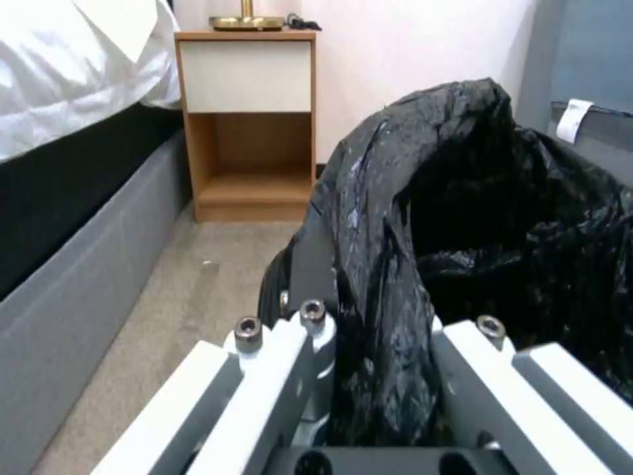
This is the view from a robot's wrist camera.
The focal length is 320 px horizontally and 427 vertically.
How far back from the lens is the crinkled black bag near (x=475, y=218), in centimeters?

About 20.9 cm from the camera.

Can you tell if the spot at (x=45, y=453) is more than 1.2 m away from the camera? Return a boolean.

False

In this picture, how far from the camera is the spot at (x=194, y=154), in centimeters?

It's roughly 100.8 cm from the lens.

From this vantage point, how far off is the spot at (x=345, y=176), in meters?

About 0.124 m.

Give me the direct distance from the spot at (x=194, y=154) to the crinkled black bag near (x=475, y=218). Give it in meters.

My estimate is 0.953 m.

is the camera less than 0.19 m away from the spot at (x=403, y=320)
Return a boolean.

True

